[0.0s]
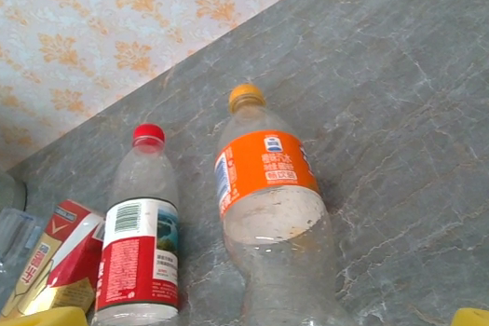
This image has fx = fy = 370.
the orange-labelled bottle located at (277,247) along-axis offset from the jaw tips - 103mm
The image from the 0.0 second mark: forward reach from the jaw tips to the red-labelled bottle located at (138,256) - 161mm
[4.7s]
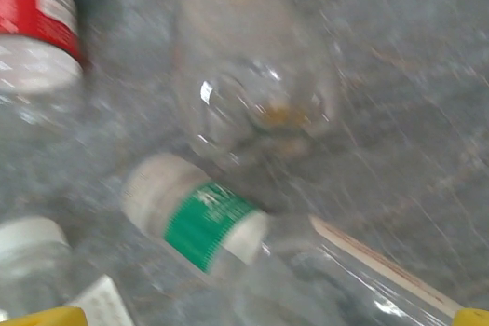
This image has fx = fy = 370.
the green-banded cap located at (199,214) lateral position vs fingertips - left by 29mm
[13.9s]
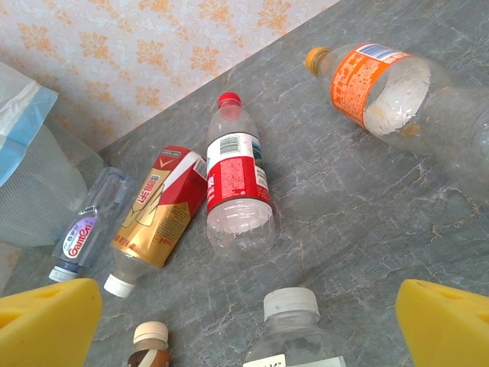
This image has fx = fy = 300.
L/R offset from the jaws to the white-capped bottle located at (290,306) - right by 30mm
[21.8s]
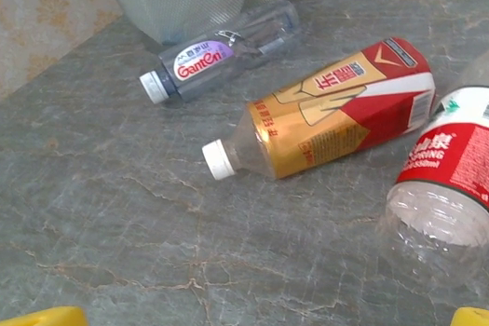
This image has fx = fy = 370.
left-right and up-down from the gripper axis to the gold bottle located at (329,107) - right by 44mm and up by 9mm
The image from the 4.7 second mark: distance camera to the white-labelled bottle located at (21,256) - 190mm
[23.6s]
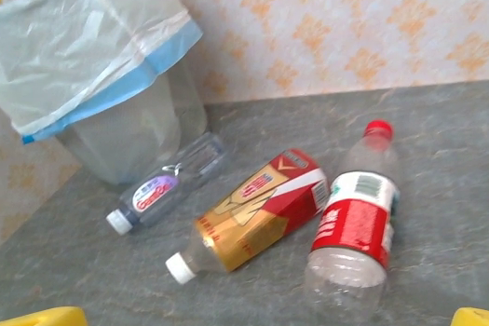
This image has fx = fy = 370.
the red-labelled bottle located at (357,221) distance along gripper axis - 194mm
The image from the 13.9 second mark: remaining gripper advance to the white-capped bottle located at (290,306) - 80mm
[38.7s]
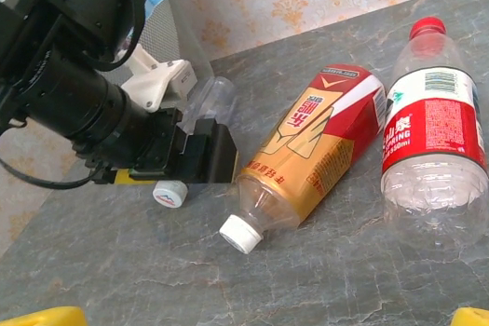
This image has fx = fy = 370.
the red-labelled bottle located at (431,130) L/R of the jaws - right
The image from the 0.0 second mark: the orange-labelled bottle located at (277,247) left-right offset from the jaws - right by 6mm
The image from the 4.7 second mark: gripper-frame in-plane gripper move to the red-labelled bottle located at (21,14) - left by 134mm and up by 72mm
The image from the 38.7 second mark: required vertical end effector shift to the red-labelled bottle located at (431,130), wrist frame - up by 3mm
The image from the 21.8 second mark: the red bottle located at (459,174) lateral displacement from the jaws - right by 110mm
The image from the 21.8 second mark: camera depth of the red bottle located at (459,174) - 207mm
